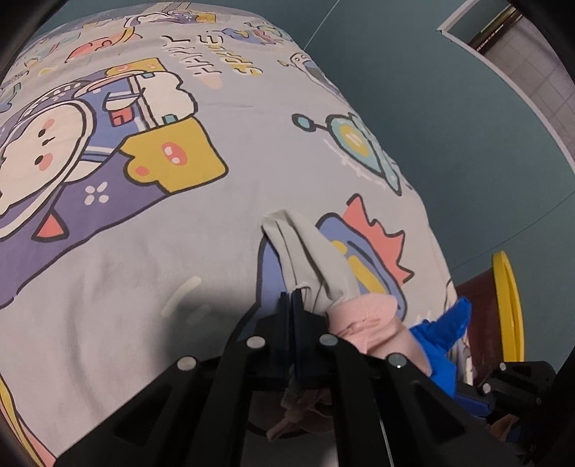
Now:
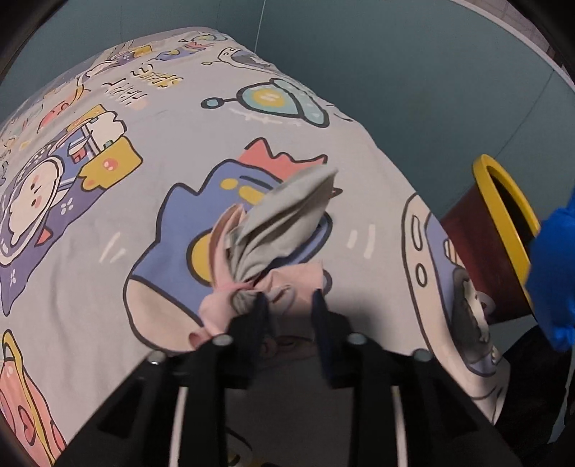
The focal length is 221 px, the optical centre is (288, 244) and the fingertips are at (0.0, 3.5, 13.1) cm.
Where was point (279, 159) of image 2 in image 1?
[375, 228]
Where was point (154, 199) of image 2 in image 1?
[249, 241]
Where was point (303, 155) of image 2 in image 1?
[390, 228]
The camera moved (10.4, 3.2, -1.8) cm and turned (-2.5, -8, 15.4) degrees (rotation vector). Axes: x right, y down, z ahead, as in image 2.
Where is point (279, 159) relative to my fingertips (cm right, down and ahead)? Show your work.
In image 1: (375, 228)
Lens distortion: small
With the camera's turn undone = (375, 228) rotated by (2.5, 8, -15.4) degrees = (404, 188)
Disparity in x = 404 - 279 = 125 px
Pixels from centre = 404 - 288 = 116 px
Depth = (focal length × move right - pixels from centre × move ahead) / disparity = (221 × 10.4 - 116 × (-1.8)) / 125 = (2298.4 - (-208.8)) / 125 = 2507.2 / 125 = 20.1 cm
Right of the camera ≈ -0.8 cm
Down from the camera ≈ -8.1 cm
From the fingertips = (right, down, depth) - fingertips = (-0.8, -8.1, 20.1) - (0.0, 3.5, 13.1) = (-0.8, -11.6, 7.0) cm
If I closed now, would that point be between the fingertips? no
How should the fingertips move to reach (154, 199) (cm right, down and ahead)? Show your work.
In image 1: (249, 241)
Lens distortion: too large to triangulate
Depth ≈ 15.3 cm
Right of the camera ≈ -10.8 cm
Down from the camera ≈ -3.6 cm
From the fingertips = (right, down, depth) - fingertips = (-10.8, -3.6, 15.3) - (0.0, 3.5, 13.1) = (-10.8, -7.1, 2.2) cm
If I closed now, would that point be between the fingertips? no
